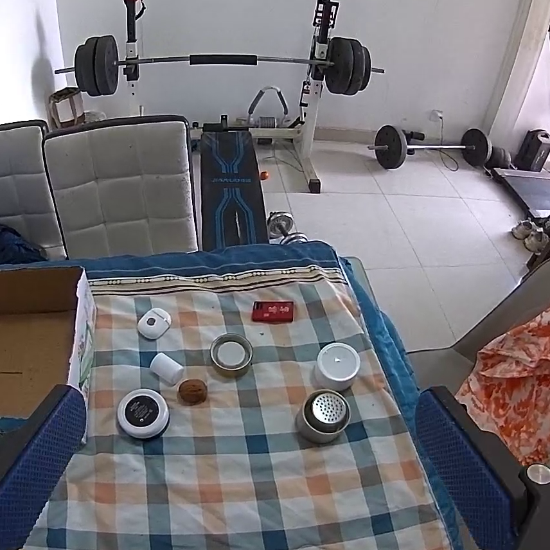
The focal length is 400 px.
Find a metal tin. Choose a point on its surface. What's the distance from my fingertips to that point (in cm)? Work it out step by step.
Where the fingertips would meet: at (253, 383), depth ≈ 12.9 cm
Metal tin: at (233, 364), depth ≈ 61.8 cm
Forward = object depth - fingertip depth = 61.8 - 12.9 = 48.9 cm
Right of the fingertips ≈ -2.7 cm
Down from the fingertips ≈ 10.7 cm
Distance = √(forward² + right² + down²) = √(48.9² + (-2.7)² + 10.7²) = 50.1 cm
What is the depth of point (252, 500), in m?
0.48
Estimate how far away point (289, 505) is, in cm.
47.4
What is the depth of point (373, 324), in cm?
70.8
